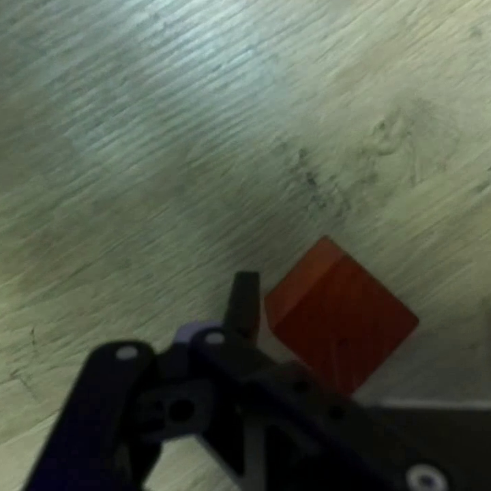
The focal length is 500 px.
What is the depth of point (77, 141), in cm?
18.9
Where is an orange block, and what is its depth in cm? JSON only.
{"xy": [338, 318], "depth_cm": 17.1}
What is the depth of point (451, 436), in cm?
9.1
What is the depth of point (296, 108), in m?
0.196
